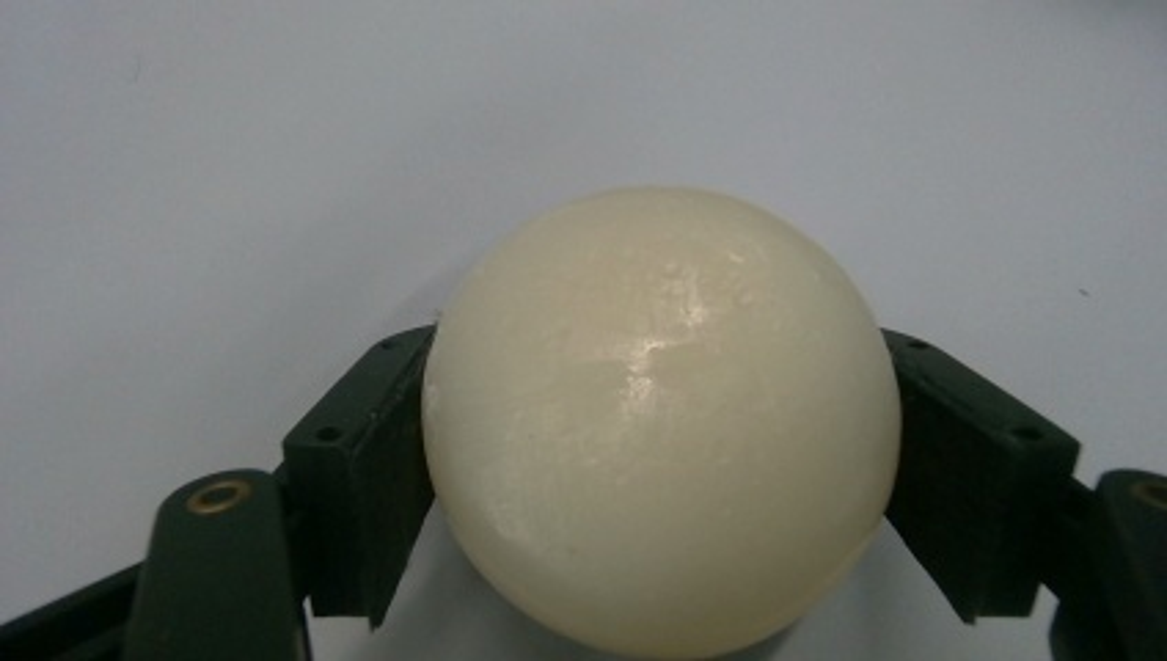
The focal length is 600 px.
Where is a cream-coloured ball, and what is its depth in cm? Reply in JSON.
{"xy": [661, 400], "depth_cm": 6.7}
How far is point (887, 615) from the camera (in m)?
0.099
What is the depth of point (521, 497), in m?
0.067
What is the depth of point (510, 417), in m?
0.069
